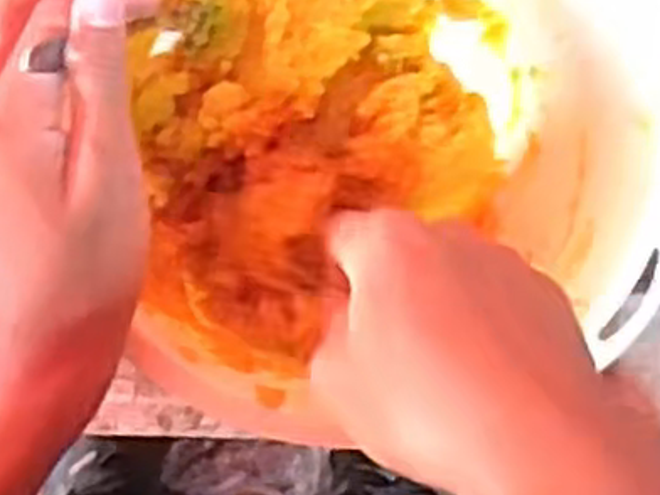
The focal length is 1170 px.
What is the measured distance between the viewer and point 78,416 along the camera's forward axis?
385 mm

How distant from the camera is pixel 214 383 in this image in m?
0.420

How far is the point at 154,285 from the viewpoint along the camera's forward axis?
437 mm

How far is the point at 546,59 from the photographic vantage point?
0.514 metres

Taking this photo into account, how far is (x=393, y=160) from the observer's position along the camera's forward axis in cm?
47.2

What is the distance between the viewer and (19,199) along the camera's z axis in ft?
1.212

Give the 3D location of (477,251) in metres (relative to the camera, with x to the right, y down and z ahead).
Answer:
(0.046, 0.001, 0.362)

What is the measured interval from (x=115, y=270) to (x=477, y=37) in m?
0.234

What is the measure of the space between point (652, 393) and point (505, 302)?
9.22 inches

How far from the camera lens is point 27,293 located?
0.373 metres

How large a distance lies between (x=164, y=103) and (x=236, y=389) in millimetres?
139

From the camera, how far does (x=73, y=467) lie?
4.104 ft

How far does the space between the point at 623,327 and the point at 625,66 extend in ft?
0.337

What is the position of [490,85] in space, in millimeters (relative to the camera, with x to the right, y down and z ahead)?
(74, -75, 539)

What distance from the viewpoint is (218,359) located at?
1.444 ft

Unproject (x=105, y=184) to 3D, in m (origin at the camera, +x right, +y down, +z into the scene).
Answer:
(-0.071, -0.020, 0.371)
